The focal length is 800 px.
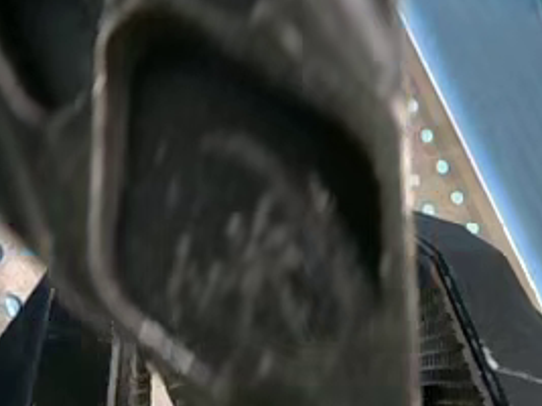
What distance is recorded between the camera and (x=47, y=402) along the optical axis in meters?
0.06

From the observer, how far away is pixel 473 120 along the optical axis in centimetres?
46.5

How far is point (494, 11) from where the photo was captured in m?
0.57

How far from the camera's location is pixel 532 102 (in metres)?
0.55

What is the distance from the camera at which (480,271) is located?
0.08m

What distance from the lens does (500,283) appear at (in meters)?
0.08

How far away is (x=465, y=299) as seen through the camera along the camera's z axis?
73mm

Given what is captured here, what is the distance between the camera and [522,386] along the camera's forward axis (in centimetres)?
6.7
